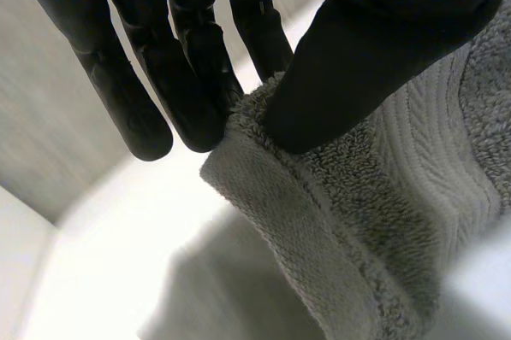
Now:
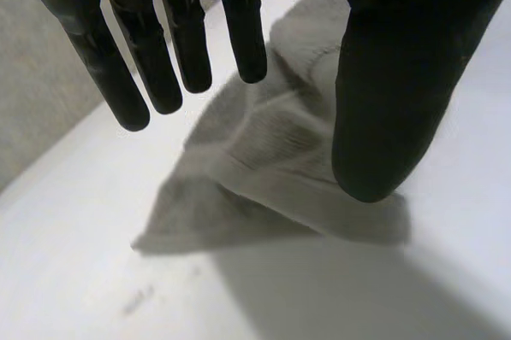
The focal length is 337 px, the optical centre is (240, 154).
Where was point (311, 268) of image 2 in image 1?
out of view
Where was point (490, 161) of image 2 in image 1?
out of view
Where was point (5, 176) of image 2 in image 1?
[72, 192]
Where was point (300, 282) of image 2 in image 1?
out of view
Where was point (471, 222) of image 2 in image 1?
out of view
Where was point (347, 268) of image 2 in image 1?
out of view
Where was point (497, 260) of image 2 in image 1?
out of view
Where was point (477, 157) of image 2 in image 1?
out of view
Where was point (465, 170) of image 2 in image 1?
out of view
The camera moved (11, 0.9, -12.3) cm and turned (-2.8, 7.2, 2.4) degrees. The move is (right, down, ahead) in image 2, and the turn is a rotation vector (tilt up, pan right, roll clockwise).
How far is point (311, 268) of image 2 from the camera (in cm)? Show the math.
Same point in image 1: out of view, so can't triangulate
Estimated depth ≈ 17.8 cm
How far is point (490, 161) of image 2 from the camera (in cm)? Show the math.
Same point in image 1: out of view, so can't triangulate
Estimated depth ≈ 16.8 cm
